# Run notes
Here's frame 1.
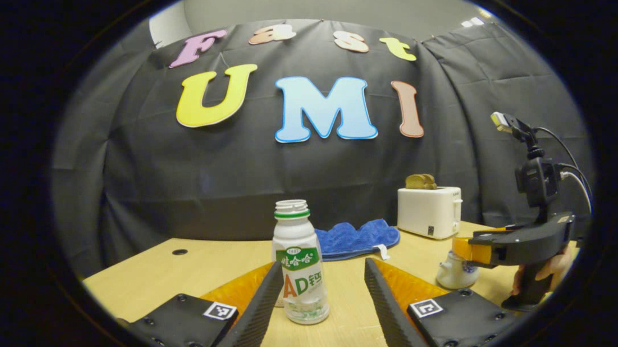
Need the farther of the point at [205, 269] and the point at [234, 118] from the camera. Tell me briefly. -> The point at [234, 118], by depth.
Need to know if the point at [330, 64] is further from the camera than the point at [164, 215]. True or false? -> true
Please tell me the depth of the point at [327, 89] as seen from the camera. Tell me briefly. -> 670 mm from the camera.
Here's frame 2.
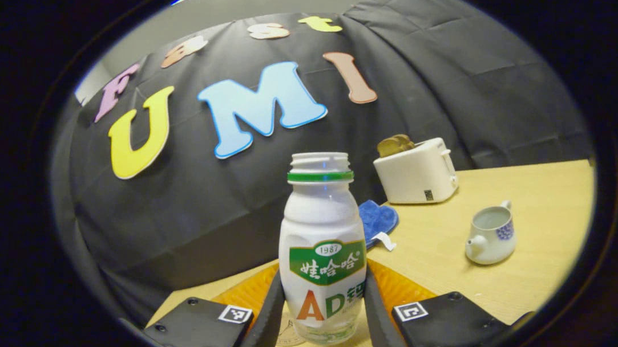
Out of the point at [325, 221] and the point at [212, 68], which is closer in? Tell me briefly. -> The point at [325, 221] is nearer.
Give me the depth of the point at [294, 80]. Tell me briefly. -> It's roughly 583 mm from the lens.
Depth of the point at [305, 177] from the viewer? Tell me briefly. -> About 98 mm.
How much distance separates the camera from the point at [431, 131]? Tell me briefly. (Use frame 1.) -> 724 mm.
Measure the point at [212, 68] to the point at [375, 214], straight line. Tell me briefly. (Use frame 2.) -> Around 832 mm.
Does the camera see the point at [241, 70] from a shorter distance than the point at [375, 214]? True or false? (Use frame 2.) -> false
